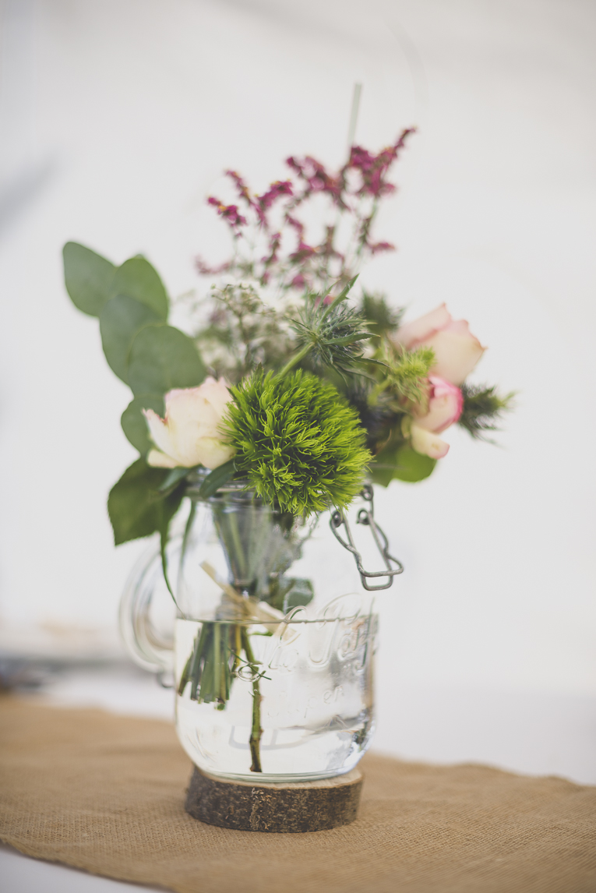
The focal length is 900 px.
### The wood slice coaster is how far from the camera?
around 37.0 cm

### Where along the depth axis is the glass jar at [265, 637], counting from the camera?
around 37.2 cm

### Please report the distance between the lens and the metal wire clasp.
around 39.8 cm

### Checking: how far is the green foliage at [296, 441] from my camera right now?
around 34.6 cm

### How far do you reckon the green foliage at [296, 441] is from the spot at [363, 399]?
around 5.9 cm

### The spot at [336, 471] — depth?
around 35.4 cm

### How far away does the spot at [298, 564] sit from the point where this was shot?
around 38.6 cm

